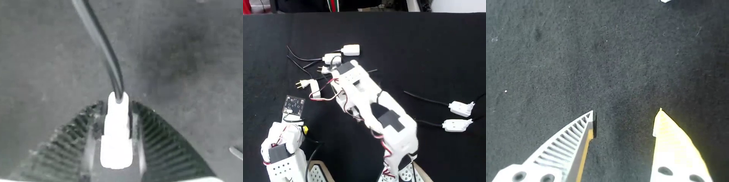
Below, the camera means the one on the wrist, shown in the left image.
[request] How long is the small white plug near [116, 140] at its longest point? Use inches.
[reply] 1.3 inches
[request] Find the true width of the small white plug near [116, 140]. Use inches.
[reply] 0.5 inches
[request] What's the camera's distance to the small white plug near [116, 140]? Use inches.
[reply] 4.6 inches
